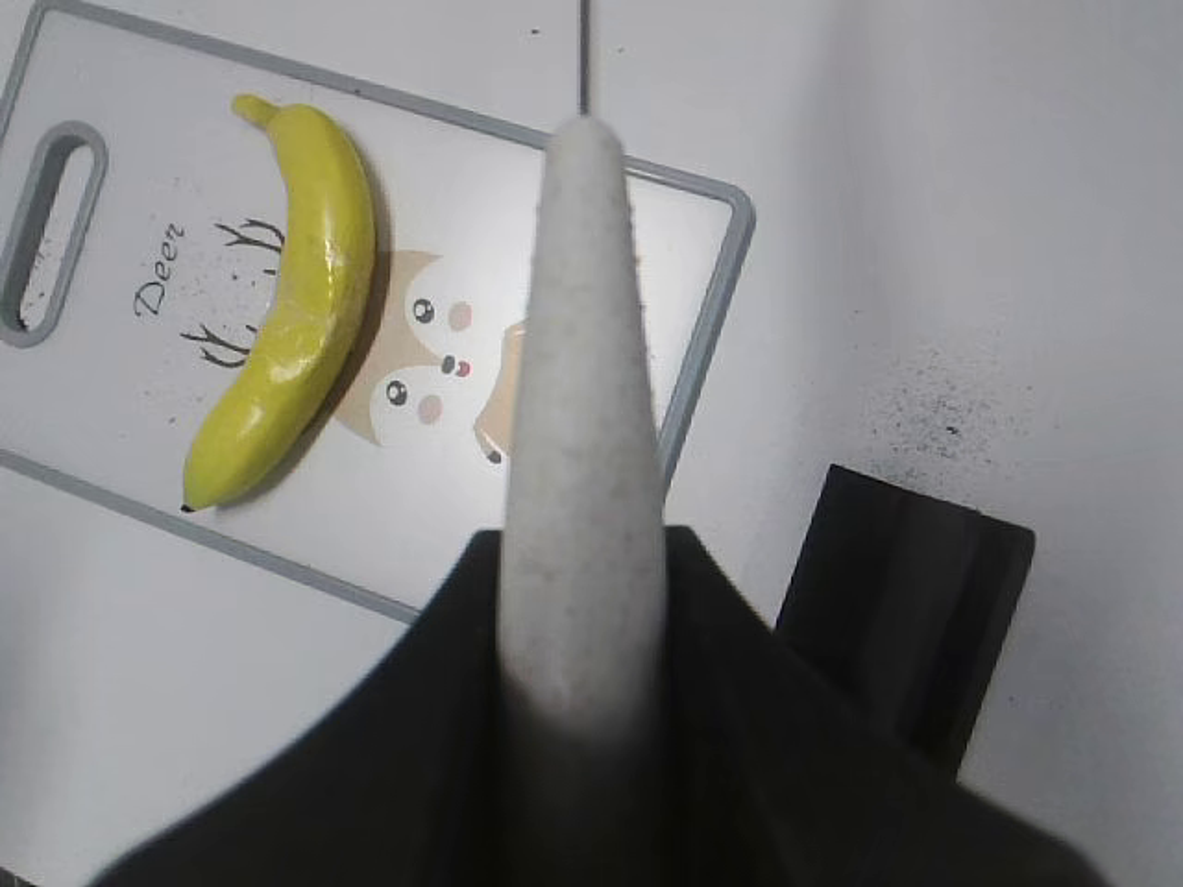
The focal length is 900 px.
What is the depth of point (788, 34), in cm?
38.4
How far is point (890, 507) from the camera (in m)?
0.352
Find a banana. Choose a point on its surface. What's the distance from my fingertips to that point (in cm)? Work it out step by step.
Where the fingertips would meet: pixel (586, 599), depth: about 12.1 cm
Banana: pixel (252, 425), depth: about 38.8 cm
Ahead = object depth - fingertip depth = 38.8 - 12.1 = 26.7 cm
Right of the fingertips: about -14.5 cm
Down from the fingertips: about -1.8 cm
Total distance = sqrt(ahead^2 + right^2 + down^2) = sqrt(26.7^2 + (-14.5)^2 + (-1.8)^2) = 30.4 cm
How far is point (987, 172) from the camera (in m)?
0.368
